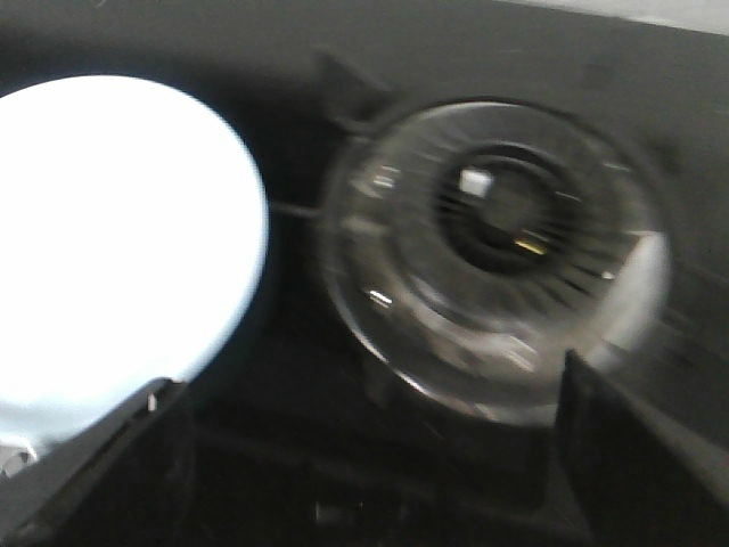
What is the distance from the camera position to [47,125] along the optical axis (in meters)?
0.303

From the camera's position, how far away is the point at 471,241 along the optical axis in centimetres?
25.9

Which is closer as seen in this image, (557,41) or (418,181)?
(418,181)

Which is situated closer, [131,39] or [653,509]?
[653,509]

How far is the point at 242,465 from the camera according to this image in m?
0.243

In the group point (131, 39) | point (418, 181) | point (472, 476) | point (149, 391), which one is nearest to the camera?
point (149, 391)

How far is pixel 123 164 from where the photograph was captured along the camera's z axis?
0.300m

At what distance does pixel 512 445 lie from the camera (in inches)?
9.70

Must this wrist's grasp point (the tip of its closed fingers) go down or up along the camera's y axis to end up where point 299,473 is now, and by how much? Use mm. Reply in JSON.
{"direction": "down", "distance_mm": 60}

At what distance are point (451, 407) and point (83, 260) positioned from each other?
19.0 centimetres

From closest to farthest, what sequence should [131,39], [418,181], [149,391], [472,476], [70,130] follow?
[149,391], [472,476], [418,181], [70,130], [131,39]

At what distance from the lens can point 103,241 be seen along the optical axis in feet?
0.928

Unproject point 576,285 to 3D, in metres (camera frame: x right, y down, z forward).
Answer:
(0.093, 0.011, 0.242)

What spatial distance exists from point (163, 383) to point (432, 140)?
0.204 metres

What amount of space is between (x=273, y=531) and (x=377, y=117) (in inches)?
8.34

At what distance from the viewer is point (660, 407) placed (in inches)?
9.97

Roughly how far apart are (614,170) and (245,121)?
0.643ft

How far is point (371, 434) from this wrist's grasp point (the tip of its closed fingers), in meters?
0.139

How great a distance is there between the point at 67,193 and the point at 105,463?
24.9 centimetres

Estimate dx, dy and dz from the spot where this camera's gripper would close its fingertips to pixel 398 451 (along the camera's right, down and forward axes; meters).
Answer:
(0.013, 0.051, 0.129)

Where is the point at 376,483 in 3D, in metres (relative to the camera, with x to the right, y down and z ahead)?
(0.007, 0.095, 0.240)

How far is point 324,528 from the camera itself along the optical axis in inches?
9.18

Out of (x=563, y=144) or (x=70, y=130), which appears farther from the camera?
(x=70, y=130)

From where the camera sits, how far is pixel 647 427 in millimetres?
86

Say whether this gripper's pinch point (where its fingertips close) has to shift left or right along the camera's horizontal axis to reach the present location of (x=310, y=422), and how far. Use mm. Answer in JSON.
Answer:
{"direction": "left", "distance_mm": 25}

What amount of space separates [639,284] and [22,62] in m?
0.363

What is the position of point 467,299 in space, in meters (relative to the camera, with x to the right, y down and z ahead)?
(0.046, 0.017, 0.240)
